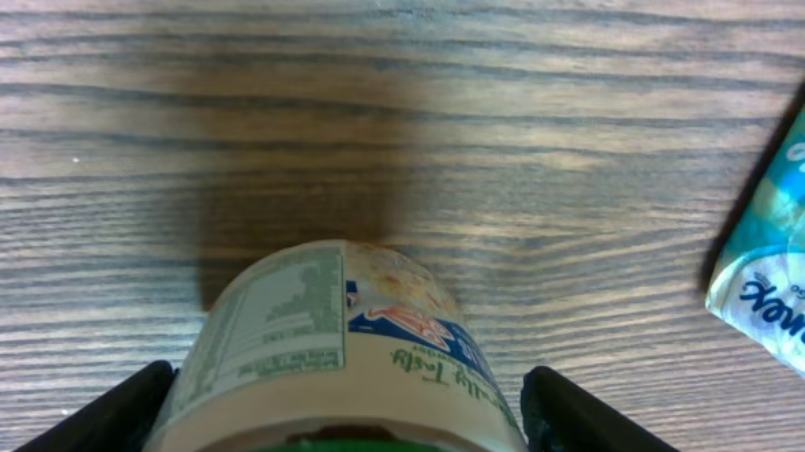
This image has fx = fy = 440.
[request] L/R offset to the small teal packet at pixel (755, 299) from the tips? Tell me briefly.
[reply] Around 92 mm to the right.
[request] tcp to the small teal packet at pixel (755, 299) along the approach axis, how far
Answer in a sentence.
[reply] That'd be 15 mm.
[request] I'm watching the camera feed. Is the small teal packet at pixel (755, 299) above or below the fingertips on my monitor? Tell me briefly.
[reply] In the image, the small teal packet at pixel (755, 299) is above the fingertips.
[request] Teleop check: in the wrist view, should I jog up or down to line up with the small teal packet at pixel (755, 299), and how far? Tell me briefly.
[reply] 12 mm up.
